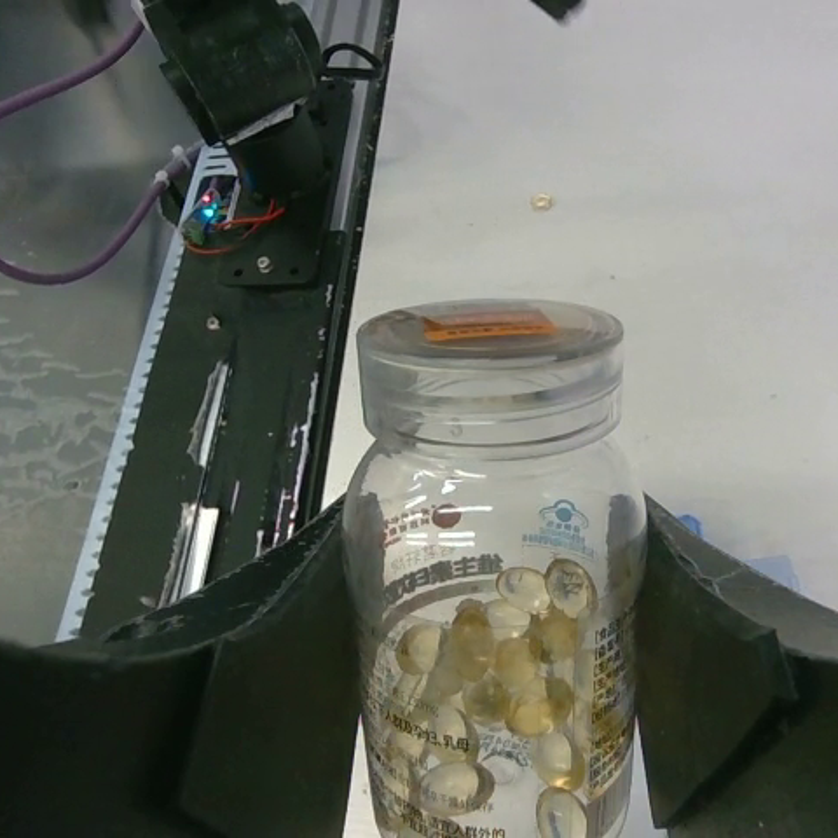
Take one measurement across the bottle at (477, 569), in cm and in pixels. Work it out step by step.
Real size ≈ 4.6 cm
Edge pixels: (346, 569), (643, 569)
Apparent size = 643 − 346 = 297 px
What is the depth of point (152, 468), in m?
0.414
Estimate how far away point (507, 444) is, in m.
0.088
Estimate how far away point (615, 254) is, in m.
0.457
